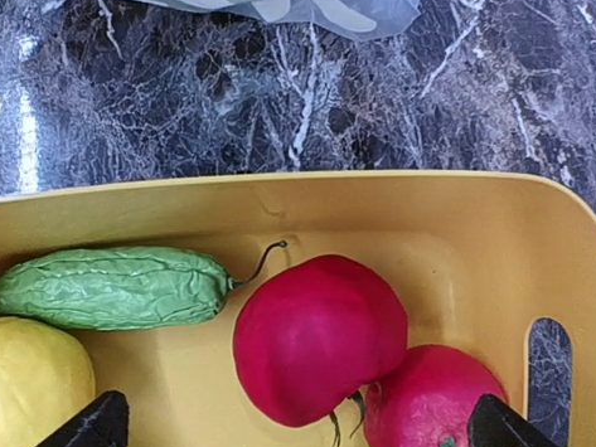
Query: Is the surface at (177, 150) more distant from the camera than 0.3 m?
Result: No.
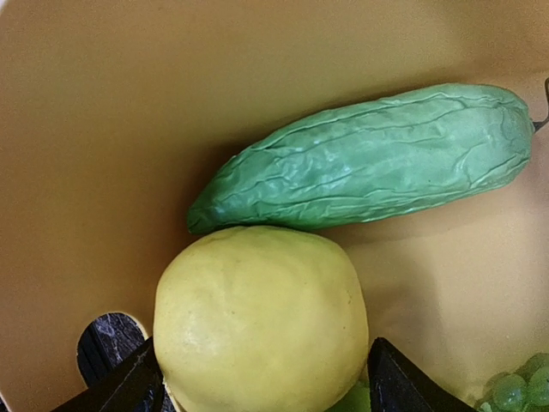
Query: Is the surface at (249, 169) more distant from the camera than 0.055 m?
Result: Yes.
